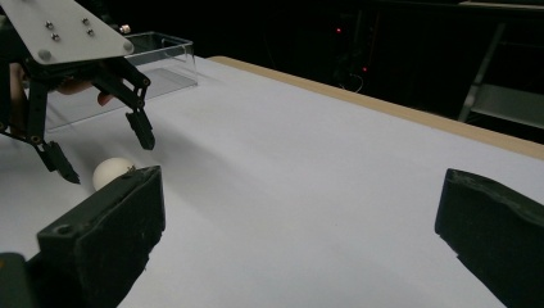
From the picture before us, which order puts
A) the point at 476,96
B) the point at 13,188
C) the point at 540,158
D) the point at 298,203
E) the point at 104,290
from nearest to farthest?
the point at 104,290
the point at 298,203
the point at 13,188
the point at 540,158
the point at 476,96

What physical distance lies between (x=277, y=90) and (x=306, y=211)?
28.9 cm

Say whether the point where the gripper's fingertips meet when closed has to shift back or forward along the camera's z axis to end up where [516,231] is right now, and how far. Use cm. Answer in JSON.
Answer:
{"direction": "back", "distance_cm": 4.7}

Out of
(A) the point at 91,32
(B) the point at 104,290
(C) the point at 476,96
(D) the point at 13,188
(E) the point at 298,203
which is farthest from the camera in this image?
(C) the point at 476,96

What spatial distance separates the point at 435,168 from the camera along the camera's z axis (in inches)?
11.84

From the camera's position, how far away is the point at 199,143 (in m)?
0.349

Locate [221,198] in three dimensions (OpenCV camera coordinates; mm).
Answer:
(-47, 42, 267)

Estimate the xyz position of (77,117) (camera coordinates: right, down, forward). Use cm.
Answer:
(-28.1, -5.4, 40.2)

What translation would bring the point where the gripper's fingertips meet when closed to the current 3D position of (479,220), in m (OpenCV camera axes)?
(0.048, 0.010, -0.037)

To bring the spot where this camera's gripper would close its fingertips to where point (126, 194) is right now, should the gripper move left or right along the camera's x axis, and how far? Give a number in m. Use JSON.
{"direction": "left", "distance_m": 0.045}

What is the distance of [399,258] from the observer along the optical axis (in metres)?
0.210

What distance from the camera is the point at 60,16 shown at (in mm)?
184

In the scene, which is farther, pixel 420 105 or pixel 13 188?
pixel 420 105

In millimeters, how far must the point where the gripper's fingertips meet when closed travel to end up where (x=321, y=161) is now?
208

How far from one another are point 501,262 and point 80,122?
478 mm

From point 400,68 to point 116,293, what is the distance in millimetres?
1577

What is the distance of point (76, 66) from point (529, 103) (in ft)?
5.623

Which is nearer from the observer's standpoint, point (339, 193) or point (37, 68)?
point (37, 68)

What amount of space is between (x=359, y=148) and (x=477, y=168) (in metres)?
0.125

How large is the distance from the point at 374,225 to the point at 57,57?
0.270 metres

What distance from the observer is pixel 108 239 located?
6.2 cm

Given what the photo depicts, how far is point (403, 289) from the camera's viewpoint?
19.0 cm

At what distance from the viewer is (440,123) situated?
41.8 centimetres

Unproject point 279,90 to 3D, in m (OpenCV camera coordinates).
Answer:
(0.014, -0.113, 0.489)

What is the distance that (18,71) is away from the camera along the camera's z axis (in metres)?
0.208

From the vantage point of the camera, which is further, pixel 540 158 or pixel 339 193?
pixel 540 158

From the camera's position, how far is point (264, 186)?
0.280 metres
